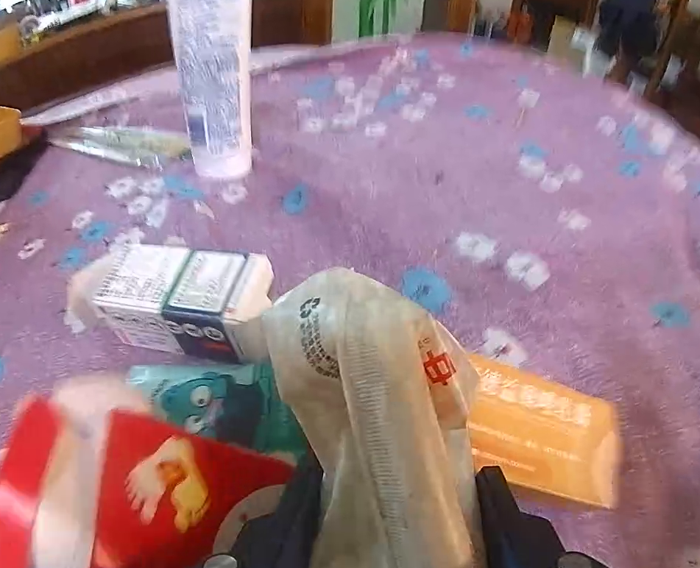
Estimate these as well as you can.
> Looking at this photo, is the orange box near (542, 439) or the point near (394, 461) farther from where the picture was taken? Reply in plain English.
The orange box is further away.
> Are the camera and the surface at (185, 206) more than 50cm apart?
No.
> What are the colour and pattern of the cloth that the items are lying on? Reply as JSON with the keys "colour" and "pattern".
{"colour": "purple", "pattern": "white and blue flowers"}
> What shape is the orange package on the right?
It is a flat rectangular box.
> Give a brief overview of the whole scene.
A gripper holds a pale, crinkled wrapper with red and dark printing over a flowery purple cloth. Around it are a white box with a green stripe, an orange box, a teal packet with a cartoon face and a red package with a picture of feet. Further back, a pale tube stands upright near a shiny flat packet, with a cluttered room behind.
